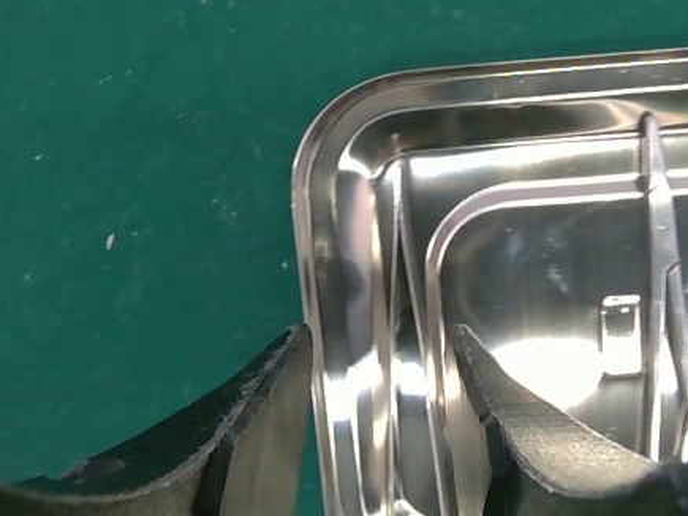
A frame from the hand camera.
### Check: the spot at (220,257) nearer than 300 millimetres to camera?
Yep.

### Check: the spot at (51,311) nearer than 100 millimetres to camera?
Nope.

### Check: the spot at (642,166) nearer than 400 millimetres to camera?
Yep.

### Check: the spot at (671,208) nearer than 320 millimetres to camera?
Yep.

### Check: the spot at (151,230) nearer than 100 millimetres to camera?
Nope.

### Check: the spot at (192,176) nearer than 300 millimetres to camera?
Yep.

